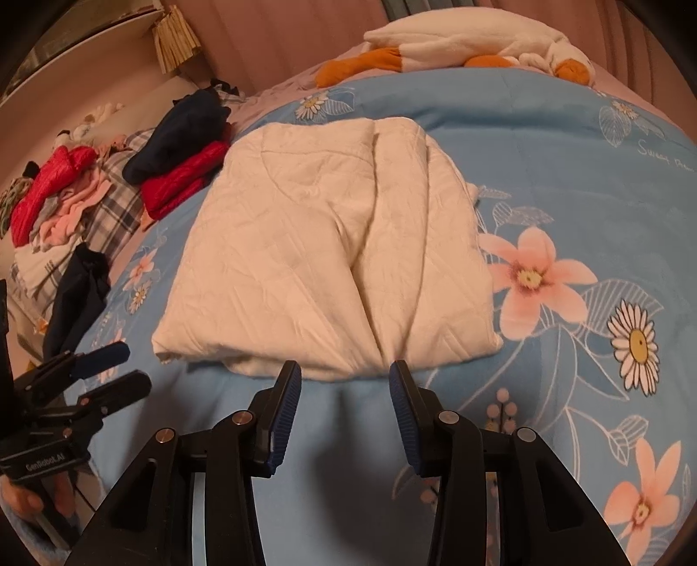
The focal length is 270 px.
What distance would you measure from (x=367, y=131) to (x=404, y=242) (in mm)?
117

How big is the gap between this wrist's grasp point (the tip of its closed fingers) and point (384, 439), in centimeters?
4.8

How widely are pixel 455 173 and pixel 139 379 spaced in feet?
0.85

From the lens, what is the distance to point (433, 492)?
0.360 feet

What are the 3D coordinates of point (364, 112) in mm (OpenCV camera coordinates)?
(26, -303, 362)

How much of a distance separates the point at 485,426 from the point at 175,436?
0.474ft

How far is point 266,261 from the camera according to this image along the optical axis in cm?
16.2

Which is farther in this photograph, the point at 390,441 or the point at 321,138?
the point at 321,138

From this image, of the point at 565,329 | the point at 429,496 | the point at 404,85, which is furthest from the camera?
the point at 404,85

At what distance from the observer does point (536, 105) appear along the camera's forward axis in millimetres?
246

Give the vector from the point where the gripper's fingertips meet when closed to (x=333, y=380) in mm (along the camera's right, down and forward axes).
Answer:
(-11, 15, 33)

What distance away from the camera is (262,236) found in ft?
0.56

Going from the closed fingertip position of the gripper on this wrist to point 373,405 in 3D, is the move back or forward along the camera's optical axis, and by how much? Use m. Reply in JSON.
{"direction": "forward", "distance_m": 0.022}

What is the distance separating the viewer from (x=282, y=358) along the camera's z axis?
5.61 inches

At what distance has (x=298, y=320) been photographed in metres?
0.14

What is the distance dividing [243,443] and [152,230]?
63.3 centimetres

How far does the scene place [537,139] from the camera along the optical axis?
0.26 metres

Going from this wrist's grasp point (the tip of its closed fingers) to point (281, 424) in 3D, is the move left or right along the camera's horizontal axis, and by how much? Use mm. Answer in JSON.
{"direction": "left", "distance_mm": 23}

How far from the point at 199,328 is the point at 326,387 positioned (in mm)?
90

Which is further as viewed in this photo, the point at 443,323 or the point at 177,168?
the point at 177,168

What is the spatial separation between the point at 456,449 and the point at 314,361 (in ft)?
0.30

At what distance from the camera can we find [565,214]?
18.2cm

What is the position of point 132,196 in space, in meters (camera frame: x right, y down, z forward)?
(-0.663, -0.316, 0.580)

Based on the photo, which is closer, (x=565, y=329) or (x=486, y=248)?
(x=565, y=329)

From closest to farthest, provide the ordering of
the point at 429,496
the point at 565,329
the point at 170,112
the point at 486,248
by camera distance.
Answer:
the point at 429,496, the point at 565,329, the point at 486,248, the point at 170,112

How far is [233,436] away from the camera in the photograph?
0.217 ft

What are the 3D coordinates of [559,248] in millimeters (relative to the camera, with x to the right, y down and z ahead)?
(172, -41, 167)
